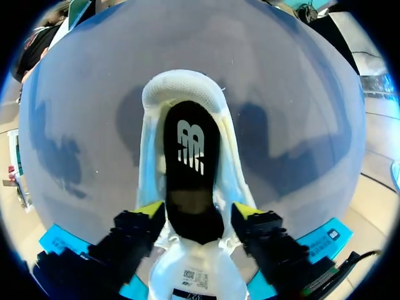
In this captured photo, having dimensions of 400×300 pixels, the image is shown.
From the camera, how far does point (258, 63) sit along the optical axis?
0.159 metres

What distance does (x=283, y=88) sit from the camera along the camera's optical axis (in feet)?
0.551

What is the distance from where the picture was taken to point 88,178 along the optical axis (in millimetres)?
182

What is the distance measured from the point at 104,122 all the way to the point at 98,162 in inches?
2.74

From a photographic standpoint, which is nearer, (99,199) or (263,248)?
(263,248)

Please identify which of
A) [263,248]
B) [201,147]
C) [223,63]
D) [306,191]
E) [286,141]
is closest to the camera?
[263,248]

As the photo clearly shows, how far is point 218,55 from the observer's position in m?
0.155

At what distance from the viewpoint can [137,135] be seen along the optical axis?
0.173 metres

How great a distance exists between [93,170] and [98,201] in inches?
2.59

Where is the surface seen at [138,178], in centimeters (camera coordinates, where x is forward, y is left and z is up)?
(18.6, 9.3, -4.0)

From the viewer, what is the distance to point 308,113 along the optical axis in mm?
178

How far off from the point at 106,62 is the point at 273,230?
0.979ft

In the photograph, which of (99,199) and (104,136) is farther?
(99,199)

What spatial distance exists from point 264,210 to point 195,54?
0.949 feet

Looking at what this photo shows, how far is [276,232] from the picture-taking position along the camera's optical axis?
0.061 meters

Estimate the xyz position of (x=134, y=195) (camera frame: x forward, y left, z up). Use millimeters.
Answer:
(191, 105, -70)

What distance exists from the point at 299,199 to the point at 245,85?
0.256m

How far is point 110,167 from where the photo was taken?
0.589 feet

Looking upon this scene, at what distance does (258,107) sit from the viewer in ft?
0.569

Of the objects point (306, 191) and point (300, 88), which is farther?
point (306, 191)

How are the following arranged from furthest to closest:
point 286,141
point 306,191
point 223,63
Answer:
point 306,191
point 286,141
point 223,63

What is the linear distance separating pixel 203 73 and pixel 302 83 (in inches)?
7.49

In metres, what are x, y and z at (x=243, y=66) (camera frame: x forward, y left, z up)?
(0.160, -0.067, 0.131)
